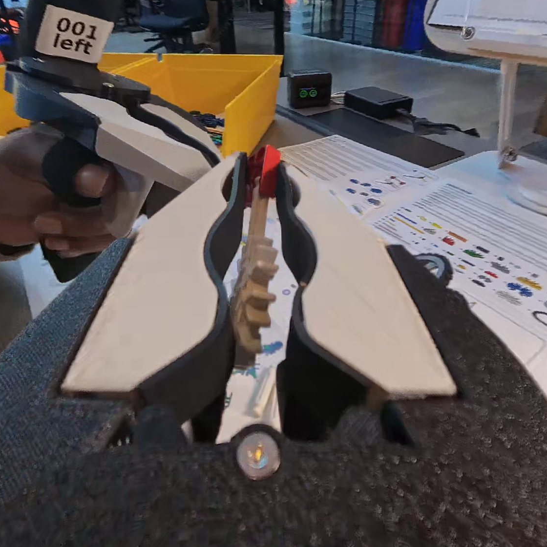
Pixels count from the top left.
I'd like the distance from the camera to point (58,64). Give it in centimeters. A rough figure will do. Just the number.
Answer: 21
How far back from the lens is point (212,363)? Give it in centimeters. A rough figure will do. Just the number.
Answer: 7
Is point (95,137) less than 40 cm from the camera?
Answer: Yes.
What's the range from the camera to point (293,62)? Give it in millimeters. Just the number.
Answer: 4100
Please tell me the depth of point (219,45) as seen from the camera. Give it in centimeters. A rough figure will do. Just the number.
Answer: 433
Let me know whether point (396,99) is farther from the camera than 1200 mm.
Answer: No.
